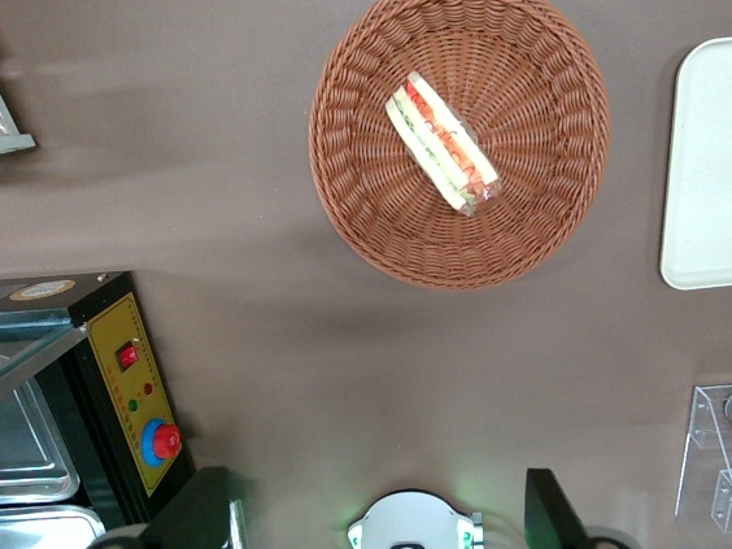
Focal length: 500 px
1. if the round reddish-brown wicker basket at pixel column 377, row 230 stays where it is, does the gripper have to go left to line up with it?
yes
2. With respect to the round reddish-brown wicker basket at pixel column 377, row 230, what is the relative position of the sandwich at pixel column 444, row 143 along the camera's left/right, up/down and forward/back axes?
right 69 millimeters, then up 61 millimeters, then back 102 millimeters
